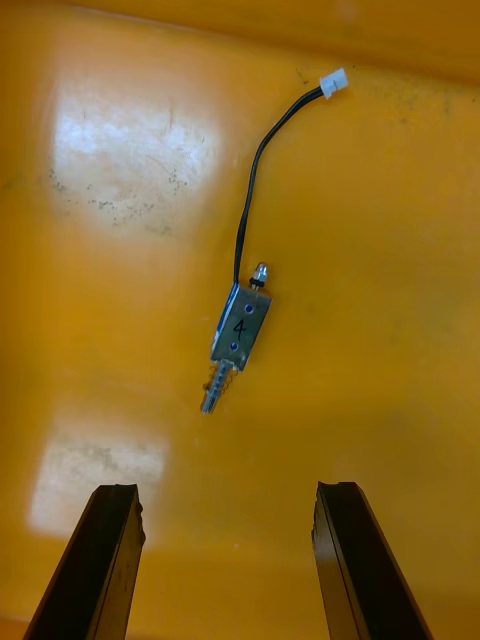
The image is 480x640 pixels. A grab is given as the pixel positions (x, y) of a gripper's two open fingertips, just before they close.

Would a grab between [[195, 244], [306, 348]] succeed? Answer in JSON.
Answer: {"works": true}

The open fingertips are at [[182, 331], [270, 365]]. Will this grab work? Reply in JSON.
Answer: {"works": true}

